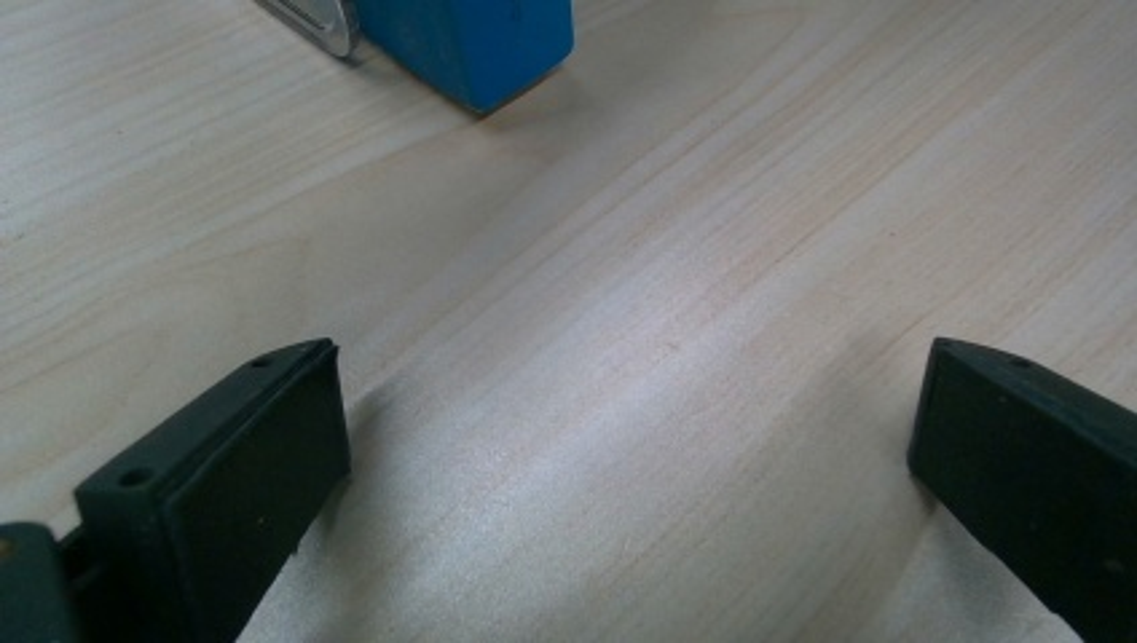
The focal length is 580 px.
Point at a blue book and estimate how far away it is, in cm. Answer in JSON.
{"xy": [467, 41], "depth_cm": 11.6}
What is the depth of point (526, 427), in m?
0.10
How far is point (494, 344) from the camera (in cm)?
10.8
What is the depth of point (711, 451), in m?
0.10
